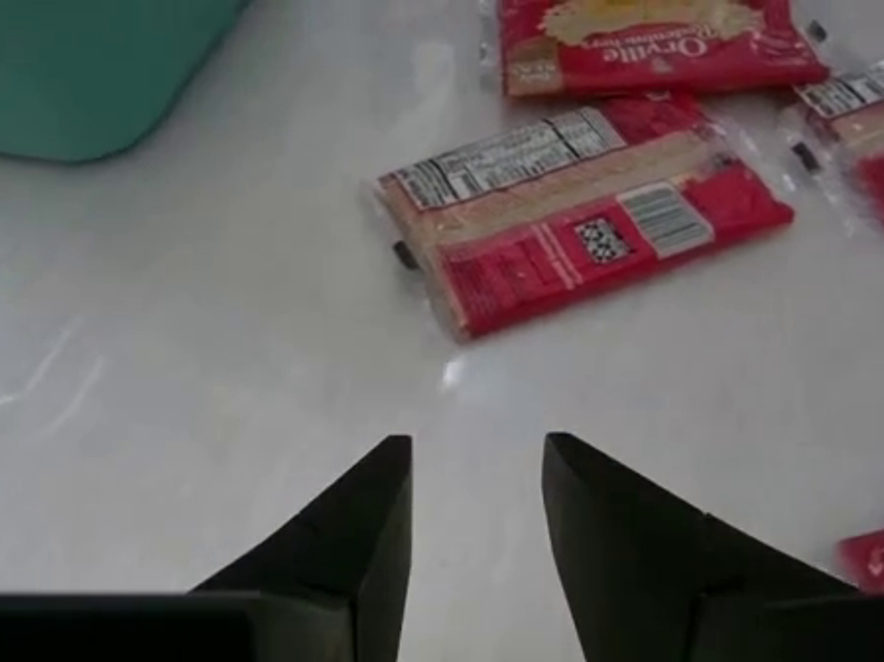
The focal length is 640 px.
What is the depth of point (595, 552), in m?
0.083
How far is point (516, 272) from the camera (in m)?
0.264
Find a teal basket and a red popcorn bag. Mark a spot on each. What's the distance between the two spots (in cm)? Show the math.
Teal basket: pixel (48, 79), depth ~ 28.4 cm
Red popcorn bag: pixel (571, 205), depth ~ 28.2 cm
Difference across the image ~ 24.1 cm
Depth difference = 28.4 - 28.2 = 0.2 cm
Straight-line distance = sqrt(difference across the image**2 + depth difference**2) = sqrt(24.1**2 + 0.2**2) = 24.1 cm
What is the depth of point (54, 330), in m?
0.280
